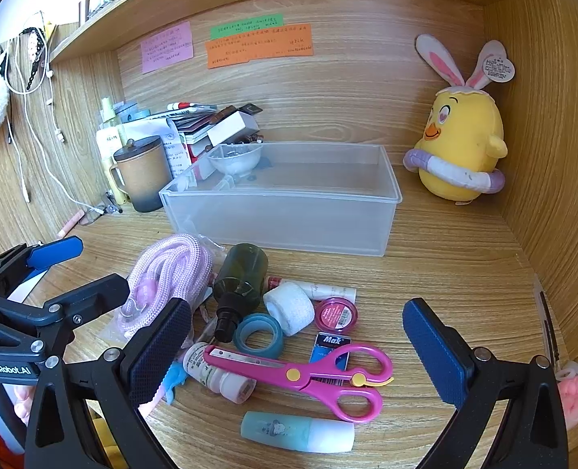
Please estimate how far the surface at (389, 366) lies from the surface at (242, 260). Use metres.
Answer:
0.146 m
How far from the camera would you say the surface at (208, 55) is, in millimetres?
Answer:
379 mm
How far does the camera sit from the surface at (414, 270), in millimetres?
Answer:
232 mm
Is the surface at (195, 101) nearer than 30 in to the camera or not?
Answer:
yes
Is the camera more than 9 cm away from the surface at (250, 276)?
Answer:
yes
